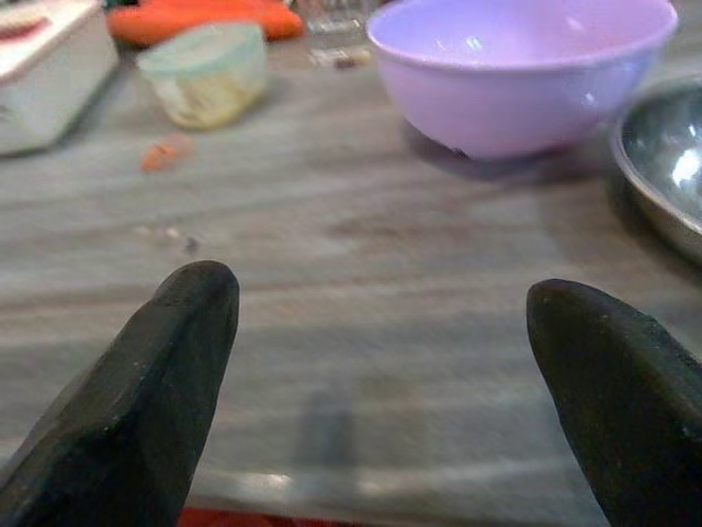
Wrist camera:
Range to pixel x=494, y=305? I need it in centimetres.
About 16.5 cm
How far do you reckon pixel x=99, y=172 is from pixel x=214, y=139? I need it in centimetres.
About 7.4 cm
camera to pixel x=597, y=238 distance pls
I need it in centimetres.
About 18.2 cm
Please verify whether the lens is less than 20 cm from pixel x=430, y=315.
Yep
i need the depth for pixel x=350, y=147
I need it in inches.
About 10.3 in
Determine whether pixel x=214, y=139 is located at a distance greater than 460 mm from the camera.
Nope
